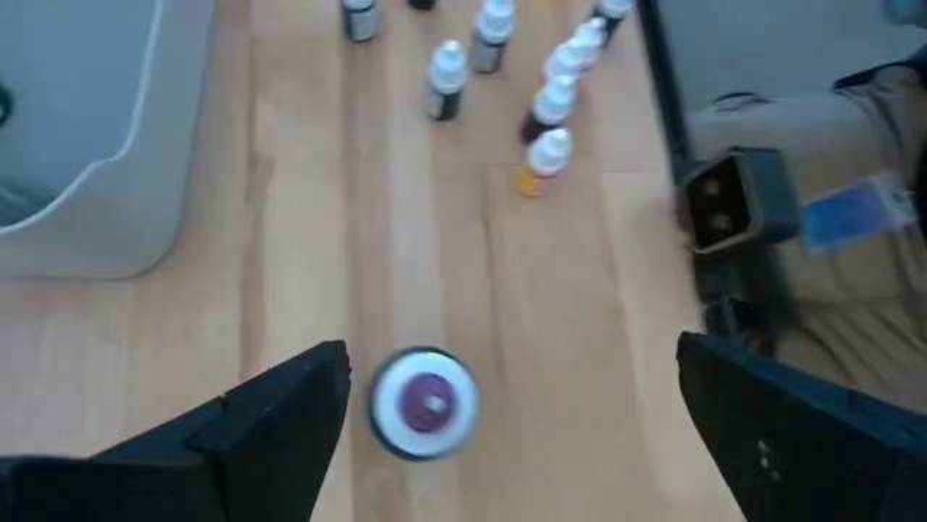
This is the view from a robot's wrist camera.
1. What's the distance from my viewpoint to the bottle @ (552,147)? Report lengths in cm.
22.2 cm.
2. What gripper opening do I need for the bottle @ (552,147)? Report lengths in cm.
1.8 cm.
